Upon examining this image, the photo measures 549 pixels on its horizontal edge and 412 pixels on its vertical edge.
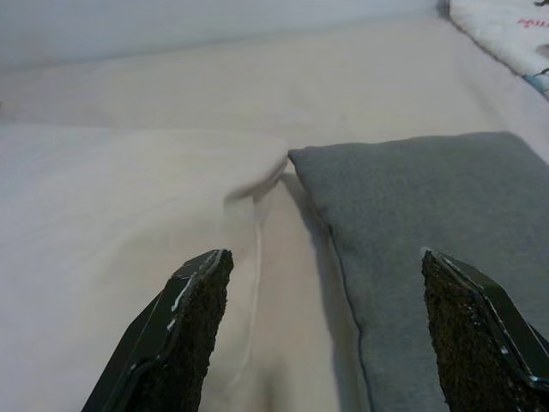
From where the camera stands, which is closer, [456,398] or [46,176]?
[456,398]

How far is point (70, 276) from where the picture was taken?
0.685 feet

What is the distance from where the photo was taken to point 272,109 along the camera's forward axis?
555 millimetres

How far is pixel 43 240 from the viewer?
0.729ft

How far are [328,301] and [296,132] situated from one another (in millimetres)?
265

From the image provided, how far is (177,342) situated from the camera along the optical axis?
2.87 inches

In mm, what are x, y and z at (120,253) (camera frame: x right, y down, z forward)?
(-101, 31, 223)

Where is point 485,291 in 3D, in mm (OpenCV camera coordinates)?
(48, 20, 81)

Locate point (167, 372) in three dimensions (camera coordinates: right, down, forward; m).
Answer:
(-0.022, 0.033, 0.069)

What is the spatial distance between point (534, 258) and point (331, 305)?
0.553 ft

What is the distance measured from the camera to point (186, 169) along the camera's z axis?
29.1 centimetres

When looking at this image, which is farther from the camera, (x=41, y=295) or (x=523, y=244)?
(x=523, y=244)

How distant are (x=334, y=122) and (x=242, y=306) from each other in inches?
13.62

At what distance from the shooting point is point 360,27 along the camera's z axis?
2.650 feet

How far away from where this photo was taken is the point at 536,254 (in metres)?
0.259

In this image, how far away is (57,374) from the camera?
0.178 metres

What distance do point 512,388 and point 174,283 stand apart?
74 mm

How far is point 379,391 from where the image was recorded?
239 millimetres

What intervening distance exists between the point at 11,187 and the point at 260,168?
19.7 cm

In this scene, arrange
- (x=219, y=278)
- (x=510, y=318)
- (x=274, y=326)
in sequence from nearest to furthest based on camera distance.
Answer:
(x=510, y=318) → (x=219, y=278) → (x=274, y=326)

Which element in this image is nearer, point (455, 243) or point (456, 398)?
point (456, 398)

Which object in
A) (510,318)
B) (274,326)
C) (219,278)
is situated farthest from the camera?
(274,326)

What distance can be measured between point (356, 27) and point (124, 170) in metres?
0.731
